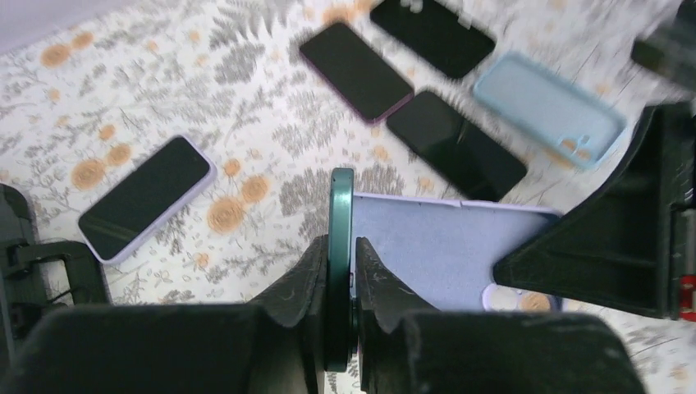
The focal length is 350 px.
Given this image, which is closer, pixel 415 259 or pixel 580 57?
pixel 415 259

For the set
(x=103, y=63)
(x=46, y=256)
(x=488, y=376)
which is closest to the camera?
(x=488, y=376)

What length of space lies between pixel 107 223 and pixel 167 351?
0.415 m

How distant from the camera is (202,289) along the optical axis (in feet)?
1.150

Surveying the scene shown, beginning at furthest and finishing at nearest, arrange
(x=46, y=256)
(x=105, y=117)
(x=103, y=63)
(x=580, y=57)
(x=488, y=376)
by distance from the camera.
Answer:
(x=103, y=63), (x=105, y=117), (x=580, y=57), (x=46, y=256), (x=488, y=376)

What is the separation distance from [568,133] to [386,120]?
0.191 m

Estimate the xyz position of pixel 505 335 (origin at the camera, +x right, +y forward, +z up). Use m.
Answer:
(0.015, 0.033, -0.013)

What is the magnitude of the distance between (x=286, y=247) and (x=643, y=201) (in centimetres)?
28.3

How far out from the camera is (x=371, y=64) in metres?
0.414

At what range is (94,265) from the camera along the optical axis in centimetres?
35.6

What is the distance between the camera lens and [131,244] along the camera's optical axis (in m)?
0.361

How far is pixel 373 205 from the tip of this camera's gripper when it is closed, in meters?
0.106

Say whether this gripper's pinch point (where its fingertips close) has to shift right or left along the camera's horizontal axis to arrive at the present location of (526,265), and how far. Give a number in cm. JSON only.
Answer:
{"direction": "right", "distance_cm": 10.4}

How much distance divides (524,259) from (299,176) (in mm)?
244

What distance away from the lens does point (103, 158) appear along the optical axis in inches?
16.25

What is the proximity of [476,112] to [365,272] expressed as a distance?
0.340 metres

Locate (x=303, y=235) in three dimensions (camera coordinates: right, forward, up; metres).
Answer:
(-0.047, 0.360, -0.036)

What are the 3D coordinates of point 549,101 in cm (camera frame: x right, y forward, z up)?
(21.8, 38.3, 10.9)

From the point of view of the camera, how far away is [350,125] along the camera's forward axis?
398 mm

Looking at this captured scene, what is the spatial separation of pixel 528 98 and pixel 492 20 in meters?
0.120

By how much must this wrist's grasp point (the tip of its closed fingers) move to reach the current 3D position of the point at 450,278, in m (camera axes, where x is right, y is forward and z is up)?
(0.069, 0.085, -0.033)

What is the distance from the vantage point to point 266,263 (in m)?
0.354

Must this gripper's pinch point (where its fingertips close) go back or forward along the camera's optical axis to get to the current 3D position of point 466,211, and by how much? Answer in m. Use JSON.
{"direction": "forward", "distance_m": 0.084}

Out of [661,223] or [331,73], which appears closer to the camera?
[661,223]

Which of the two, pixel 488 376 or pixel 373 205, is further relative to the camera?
pixel 373 205

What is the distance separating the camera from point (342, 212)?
11.9 centimetres

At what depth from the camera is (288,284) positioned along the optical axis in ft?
0.302
